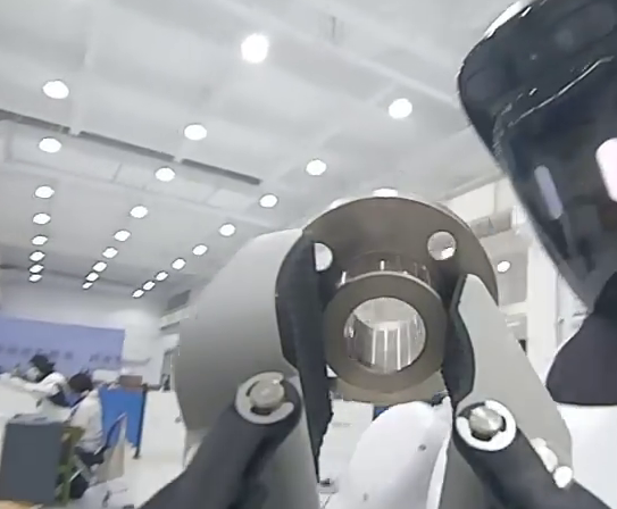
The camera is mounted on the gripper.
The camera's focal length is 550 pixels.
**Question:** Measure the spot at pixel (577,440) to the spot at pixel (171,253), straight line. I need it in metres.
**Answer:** Roughly 8.11 metres in a straight line.

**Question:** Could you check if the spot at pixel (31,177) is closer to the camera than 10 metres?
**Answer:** yep

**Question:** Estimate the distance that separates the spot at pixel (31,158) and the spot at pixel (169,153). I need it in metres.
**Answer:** It's about 1.79 metres.

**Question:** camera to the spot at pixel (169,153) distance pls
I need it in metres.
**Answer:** The camera is 7.34 metres from the spot at pixel (169,153).

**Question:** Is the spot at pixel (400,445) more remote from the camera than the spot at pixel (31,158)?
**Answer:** nope

